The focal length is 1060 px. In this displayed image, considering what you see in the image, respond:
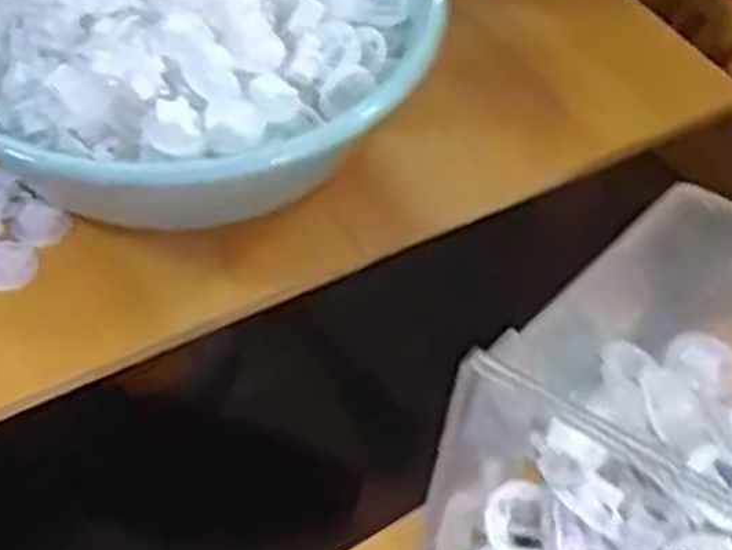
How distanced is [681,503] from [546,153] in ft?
1.178

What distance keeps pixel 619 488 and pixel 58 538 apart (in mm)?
594

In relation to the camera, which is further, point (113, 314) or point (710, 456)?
point (113, 314)

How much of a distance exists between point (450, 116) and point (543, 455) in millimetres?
328

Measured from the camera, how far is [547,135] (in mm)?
737

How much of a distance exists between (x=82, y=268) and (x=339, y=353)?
0.336 meters

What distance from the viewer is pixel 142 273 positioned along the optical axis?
1.885 ft

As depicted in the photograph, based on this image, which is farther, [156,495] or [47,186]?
[156,495]

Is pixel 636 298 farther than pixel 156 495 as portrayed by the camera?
No

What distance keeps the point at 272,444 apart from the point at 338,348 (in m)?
0.103

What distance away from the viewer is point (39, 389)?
1.748ft

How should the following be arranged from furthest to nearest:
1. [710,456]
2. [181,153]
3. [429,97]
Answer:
[429,97] → [181,153] → [710,456]

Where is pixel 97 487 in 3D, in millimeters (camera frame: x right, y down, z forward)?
(-223, 176, 879)

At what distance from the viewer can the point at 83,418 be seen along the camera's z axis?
0.855 meters

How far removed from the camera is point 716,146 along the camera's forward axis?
866 mm

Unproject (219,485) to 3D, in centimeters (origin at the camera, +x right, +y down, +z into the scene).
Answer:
(-12.4, 17.9, 90.1)

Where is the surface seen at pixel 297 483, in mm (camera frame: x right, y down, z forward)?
(-59, 178, 912)

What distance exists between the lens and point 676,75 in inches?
29.16

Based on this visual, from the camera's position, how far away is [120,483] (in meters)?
0.883

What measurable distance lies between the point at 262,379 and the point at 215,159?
39.4 cm

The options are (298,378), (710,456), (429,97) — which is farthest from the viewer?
(298,378)

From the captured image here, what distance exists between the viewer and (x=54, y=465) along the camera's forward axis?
86.3 cm

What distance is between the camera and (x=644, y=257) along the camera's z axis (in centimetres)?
43.0
